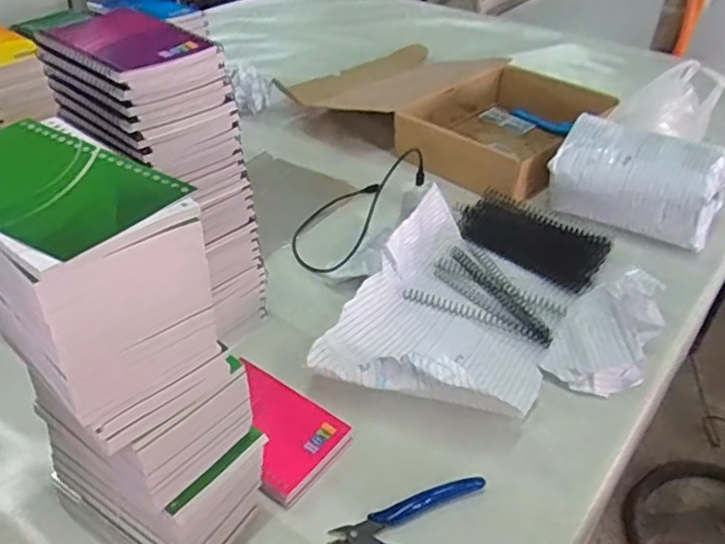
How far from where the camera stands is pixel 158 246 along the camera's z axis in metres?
0.294

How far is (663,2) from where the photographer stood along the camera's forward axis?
46.49 inches

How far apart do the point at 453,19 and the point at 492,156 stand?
873 mm

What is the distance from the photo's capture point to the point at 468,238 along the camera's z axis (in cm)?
73.6

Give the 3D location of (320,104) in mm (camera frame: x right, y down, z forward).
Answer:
(-67, -265, 995)

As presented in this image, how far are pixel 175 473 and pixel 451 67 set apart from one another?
89.4 cm

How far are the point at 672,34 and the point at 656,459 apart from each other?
912 mm

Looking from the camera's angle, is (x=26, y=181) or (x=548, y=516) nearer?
(x=26, y=181)

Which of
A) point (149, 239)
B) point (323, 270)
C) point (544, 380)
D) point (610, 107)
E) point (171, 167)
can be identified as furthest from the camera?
point (610, 107)

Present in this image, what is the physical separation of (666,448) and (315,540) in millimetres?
1239

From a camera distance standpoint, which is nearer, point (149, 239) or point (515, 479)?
point (149, 239)

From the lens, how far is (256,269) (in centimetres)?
59.8

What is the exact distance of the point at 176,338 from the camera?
0.335 m

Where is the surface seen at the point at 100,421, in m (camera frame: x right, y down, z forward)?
(-0.133, 0.076, 0.317)

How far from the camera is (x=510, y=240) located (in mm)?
719

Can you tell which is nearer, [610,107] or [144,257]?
[144,257]

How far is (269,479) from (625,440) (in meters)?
0.306

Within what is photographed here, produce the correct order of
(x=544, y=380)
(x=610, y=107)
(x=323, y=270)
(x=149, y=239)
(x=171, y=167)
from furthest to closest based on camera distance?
(x=610, y=107)
(x=323, y=270)
(x=544, y=380)
(x=171, y=167)
(x=149, y=239)

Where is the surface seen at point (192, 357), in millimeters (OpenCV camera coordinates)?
(-96, 48, 352)

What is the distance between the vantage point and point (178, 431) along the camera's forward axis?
1.203ft

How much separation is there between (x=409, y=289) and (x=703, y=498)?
966 millimetres

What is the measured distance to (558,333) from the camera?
0.599m

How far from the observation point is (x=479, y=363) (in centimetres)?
60.0
